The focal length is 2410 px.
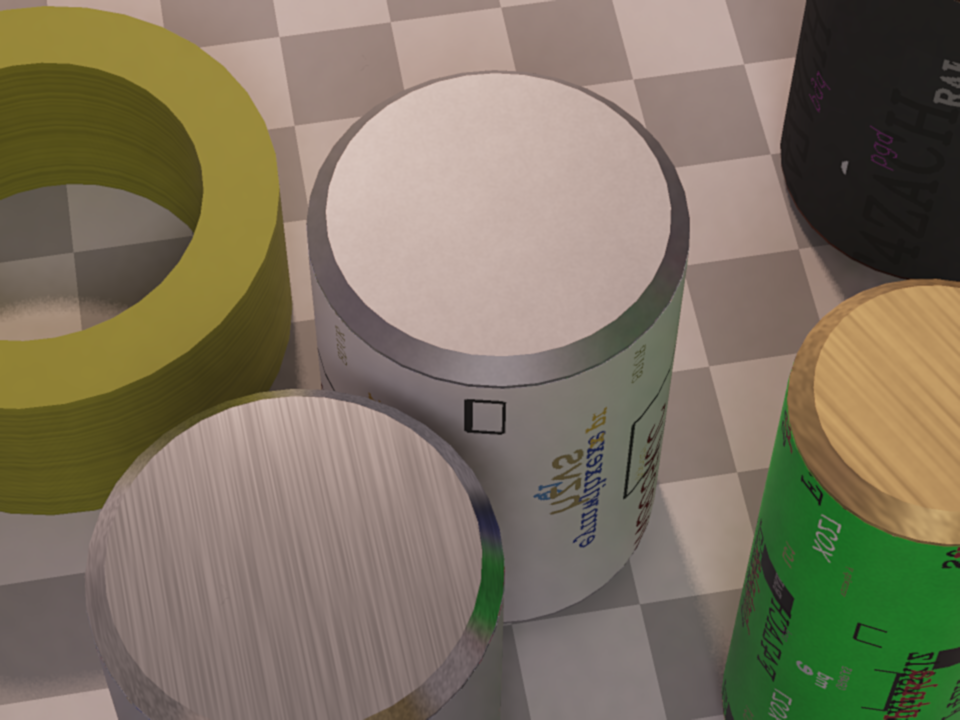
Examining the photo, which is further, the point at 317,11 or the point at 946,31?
the point at 317,11

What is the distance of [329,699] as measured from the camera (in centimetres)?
40.9

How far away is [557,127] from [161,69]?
0.411 ft

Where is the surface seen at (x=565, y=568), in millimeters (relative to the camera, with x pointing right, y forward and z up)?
(18, 517, -45)

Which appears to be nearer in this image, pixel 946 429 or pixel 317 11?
pixel 946 429

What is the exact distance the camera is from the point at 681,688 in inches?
20.84

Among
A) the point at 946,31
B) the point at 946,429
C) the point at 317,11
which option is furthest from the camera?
the point at 317,11

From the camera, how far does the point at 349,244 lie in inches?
18.01

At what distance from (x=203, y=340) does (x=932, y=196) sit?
16.9cm

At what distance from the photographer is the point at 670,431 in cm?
56.3

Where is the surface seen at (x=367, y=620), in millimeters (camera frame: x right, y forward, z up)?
(-19, 416, -45)

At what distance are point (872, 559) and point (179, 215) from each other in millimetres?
238

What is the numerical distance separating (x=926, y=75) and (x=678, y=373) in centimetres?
9.7

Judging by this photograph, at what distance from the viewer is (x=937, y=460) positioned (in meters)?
0.41

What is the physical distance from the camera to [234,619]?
0.42 m

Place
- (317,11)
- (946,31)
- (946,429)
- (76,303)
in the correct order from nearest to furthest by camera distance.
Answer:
(946,429) < (946,31) < (76,303) < (317,11)

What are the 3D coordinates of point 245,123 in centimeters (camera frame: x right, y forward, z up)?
(-5.3, 55.0, 5.4)

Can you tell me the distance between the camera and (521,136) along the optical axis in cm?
47.1

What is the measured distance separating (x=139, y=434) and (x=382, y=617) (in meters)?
0.13

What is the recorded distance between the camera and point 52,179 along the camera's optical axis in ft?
1.96

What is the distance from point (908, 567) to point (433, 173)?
122 millimetres

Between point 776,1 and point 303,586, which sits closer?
point 303,586

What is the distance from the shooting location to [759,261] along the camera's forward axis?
589mm
